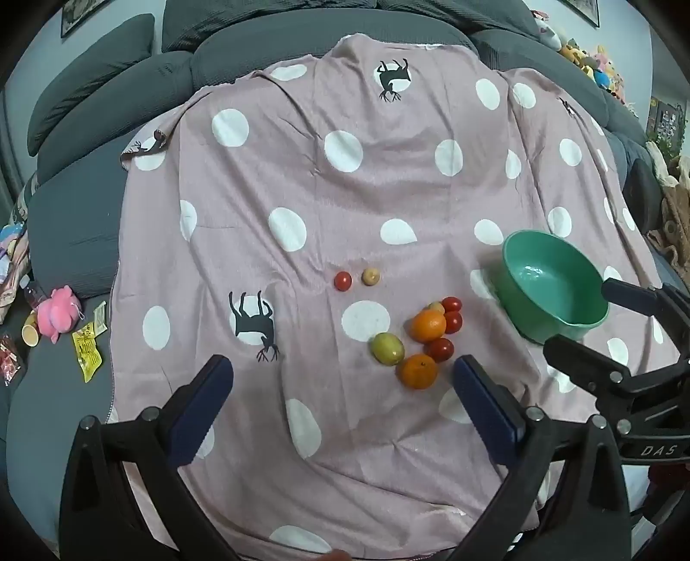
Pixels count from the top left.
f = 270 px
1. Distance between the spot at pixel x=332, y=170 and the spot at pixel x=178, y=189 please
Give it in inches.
Approx. 10.3 in.
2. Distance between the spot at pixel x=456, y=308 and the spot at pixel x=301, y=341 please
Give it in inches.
Approx. 8.7 in.
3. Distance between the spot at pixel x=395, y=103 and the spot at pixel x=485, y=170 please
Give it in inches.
Approx. 9.4 in.
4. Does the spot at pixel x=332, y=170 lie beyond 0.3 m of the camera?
Yes.
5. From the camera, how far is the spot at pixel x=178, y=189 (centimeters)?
Approx. 35.7 cm.
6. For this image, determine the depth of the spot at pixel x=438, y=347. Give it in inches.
Approx. 11.8 in.
